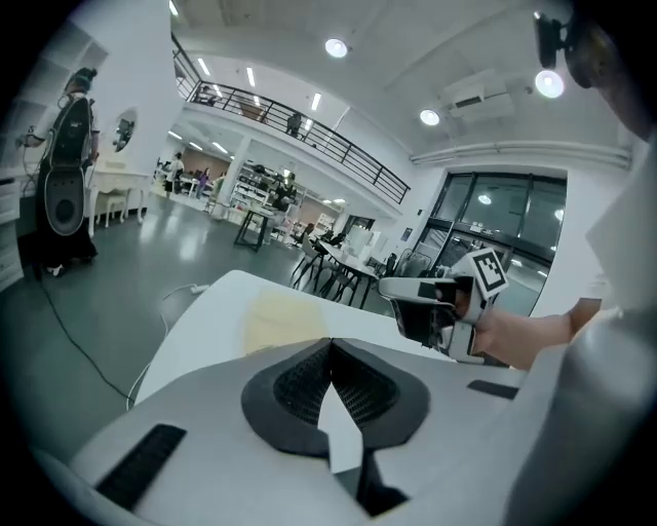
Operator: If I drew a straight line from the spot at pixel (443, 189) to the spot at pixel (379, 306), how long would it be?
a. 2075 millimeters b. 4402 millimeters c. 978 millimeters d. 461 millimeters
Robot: b.
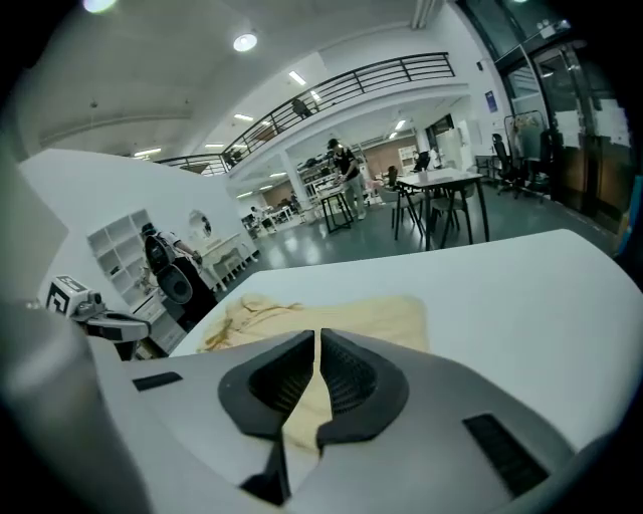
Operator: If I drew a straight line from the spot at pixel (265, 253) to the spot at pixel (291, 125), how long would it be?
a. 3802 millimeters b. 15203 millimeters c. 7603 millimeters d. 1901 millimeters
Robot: a.
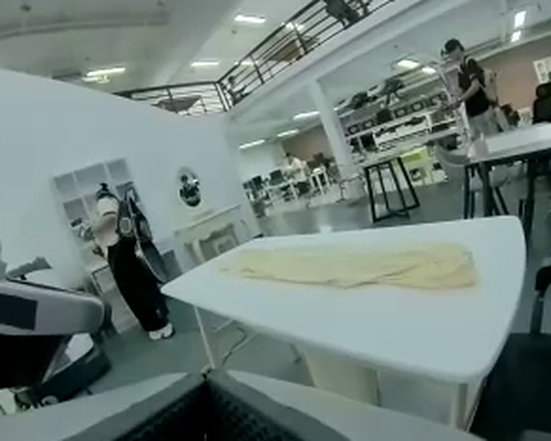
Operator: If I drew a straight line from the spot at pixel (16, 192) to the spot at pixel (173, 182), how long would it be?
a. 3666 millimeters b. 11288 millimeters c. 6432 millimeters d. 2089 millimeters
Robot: d.
